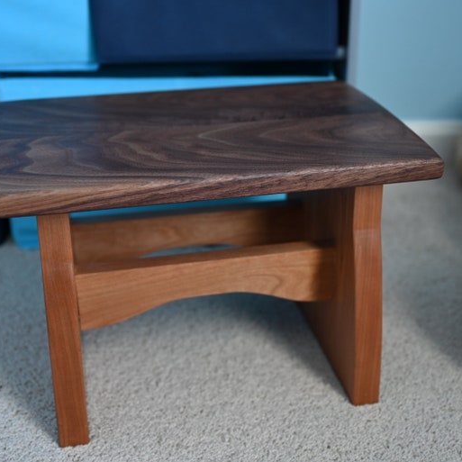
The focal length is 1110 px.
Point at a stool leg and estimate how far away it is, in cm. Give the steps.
Pixel: (64, 328)
Edge pixels: (53, 216), (75, 445)
Apparent size = √((75 - 53)² + (445 - 216)²) = 230 px
Physical size ≈ 19.1 cm
Distance from the camera = focal length × physical size / apparent size = 1110 × 19.1 / 230 = 92.2 cm
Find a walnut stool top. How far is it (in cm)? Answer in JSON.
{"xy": [187, 147], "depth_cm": 93.6}
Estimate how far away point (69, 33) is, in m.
1.204
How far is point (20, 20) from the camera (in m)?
1.195
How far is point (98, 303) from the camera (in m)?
0.959
